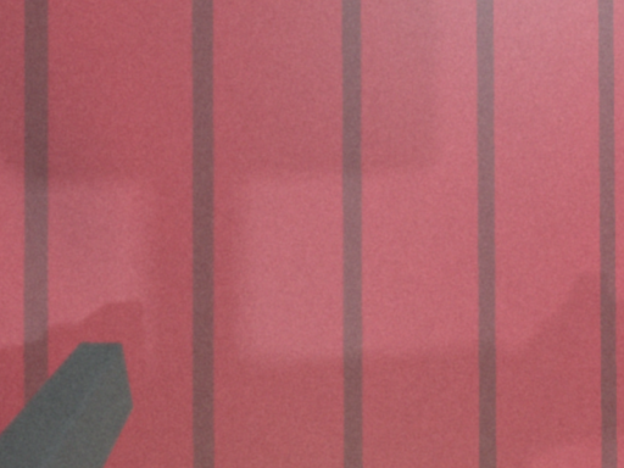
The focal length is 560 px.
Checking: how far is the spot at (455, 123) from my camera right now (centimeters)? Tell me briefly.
The distance from the camera to the spot at (455, 123) is 10.3 cm.
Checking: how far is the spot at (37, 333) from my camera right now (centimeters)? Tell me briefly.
The distance from the camera to the spot at (37, 333) is 9.2 cm.
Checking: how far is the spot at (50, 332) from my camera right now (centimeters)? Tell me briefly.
The distance from the camera to the spot at (50, 332) is 9.2 cm.
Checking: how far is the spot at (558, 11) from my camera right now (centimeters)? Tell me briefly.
The distance from the camera to the spot at (558, 11) is 10.6 cm.
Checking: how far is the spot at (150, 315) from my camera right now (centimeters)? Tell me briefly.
The distance from the camera to the spot at (150, 315) is 9.5 cm.
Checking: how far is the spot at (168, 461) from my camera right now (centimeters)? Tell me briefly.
The distance from the camera to the spot at (168, 461) is 9.6 cm.
